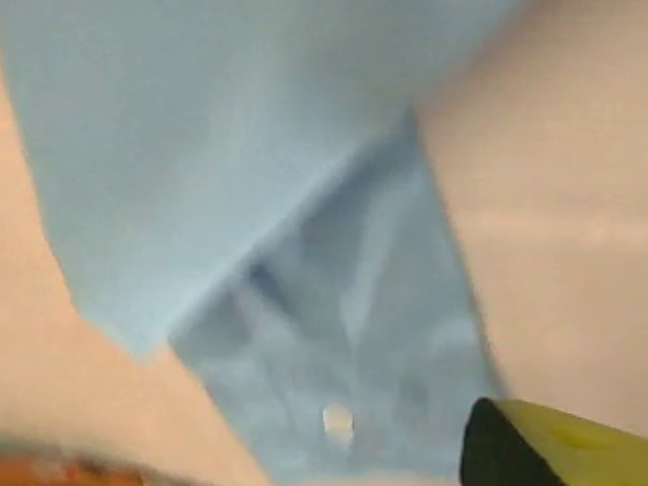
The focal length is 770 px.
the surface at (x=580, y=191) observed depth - 22.7 centimeters
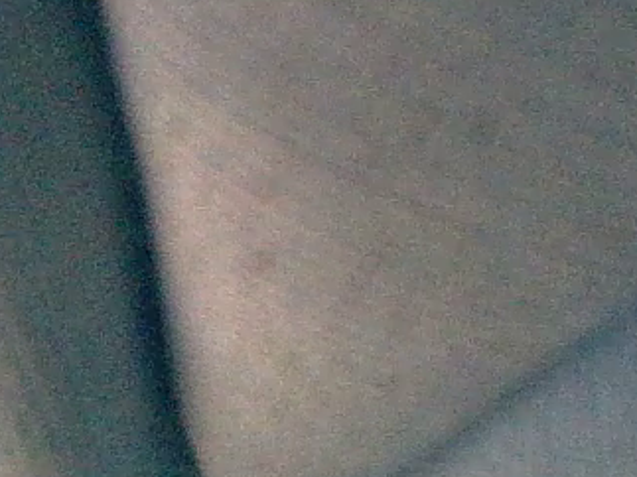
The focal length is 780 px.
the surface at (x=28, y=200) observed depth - 5.3 centimeters
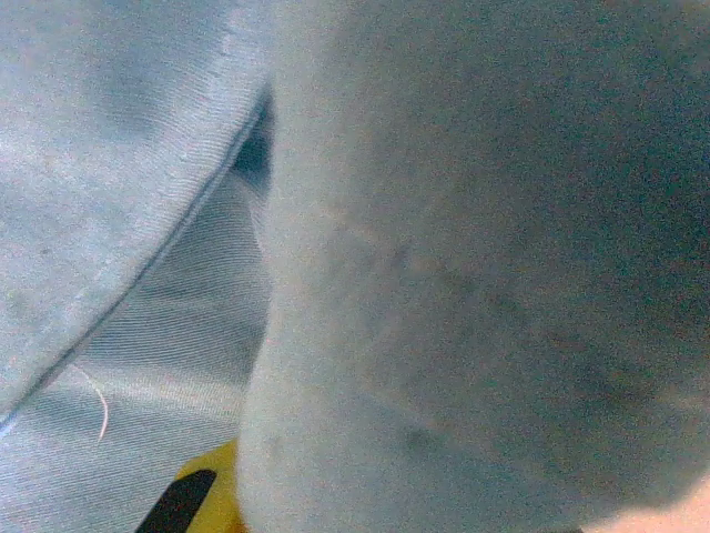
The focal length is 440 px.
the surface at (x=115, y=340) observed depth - 12.1 centimeters
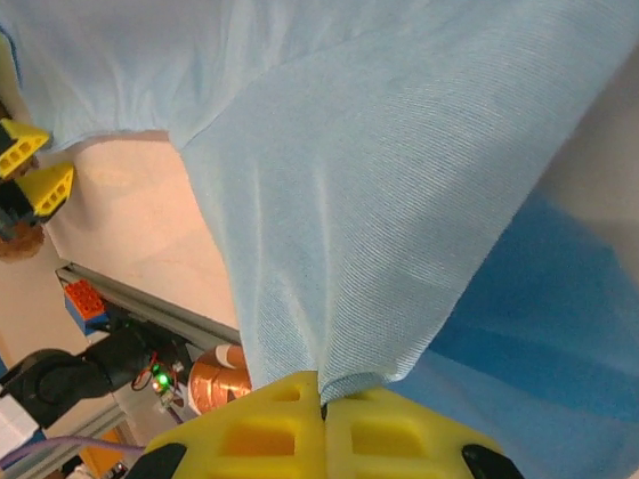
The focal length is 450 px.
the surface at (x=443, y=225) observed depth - 9.4 centimeters
